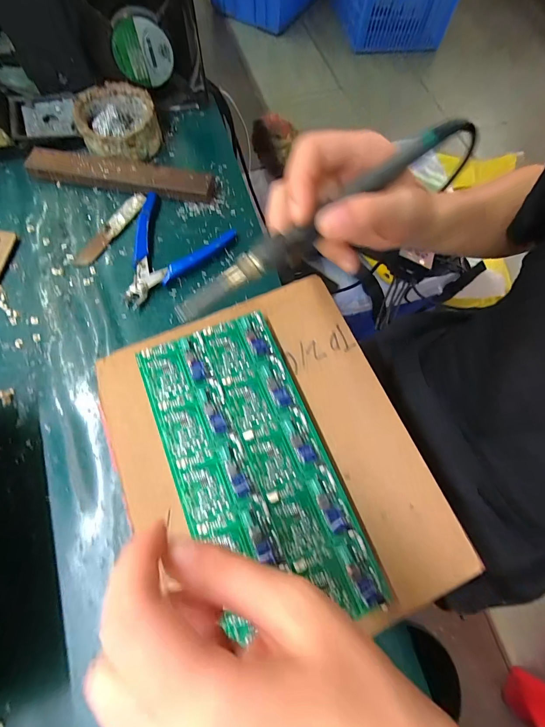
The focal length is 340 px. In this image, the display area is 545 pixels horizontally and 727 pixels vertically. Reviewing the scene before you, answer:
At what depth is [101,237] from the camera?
34.8 cm

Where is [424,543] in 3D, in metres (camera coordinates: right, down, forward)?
(0.106, 0.127, 0.238)

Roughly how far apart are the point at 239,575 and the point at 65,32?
51.7cm

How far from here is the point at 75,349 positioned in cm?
30.4

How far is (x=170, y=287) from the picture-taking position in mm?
326

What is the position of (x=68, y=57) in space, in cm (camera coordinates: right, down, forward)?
(-22.9, -34.3, 38.1)

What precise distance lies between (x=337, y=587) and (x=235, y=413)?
0.13m

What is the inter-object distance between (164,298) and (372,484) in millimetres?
244

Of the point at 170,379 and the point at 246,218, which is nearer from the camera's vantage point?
the point at 170,379

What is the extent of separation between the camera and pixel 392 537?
0.24 meters

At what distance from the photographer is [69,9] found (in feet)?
1.07

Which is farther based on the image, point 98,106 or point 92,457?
point 98,106

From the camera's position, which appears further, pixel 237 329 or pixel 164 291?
pixel 164 291

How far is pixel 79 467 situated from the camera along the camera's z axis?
0.27 metres

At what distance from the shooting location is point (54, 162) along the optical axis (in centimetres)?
36.7

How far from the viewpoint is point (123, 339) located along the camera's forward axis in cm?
31.0

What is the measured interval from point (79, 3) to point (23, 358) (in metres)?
0.34

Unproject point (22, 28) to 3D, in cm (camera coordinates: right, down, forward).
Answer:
(-26.3, -35.3, 35.7)

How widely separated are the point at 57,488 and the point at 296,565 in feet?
0.62

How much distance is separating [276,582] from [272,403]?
0.458ft

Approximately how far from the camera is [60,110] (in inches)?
15.78

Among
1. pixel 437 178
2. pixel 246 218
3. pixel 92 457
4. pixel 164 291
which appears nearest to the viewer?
pixel 92 457

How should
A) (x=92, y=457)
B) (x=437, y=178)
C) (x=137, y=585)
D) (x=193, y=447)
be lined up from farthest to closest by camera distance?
(x=437, y=178) > (x=92, y=457) > (x=193, y=447) > (x=137, y=585)
